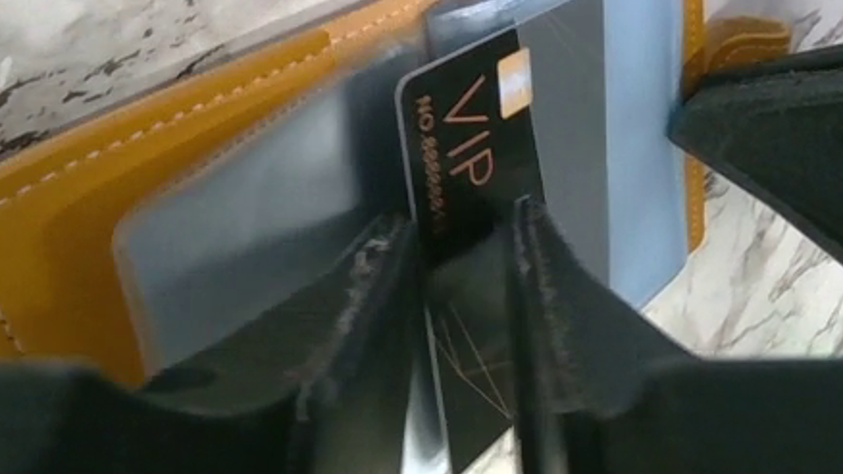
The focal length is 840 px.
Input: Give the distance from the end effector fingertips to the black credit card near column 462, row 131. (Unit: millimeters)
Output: 18
